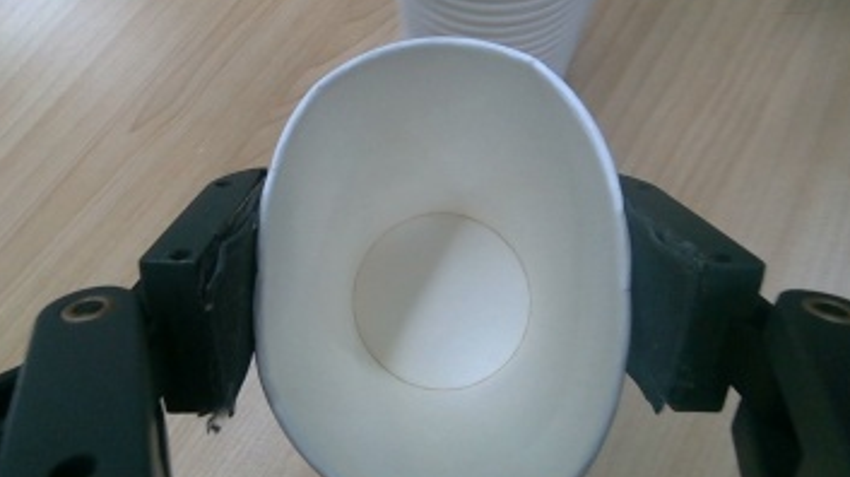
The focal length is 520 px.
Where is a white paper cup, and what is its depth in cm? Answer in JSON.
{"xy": [441, 287], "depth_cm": 13.3}
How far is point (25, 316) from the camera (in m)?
0.218
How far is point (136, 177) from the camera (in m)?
0.234
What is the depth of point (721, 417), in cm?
17.4
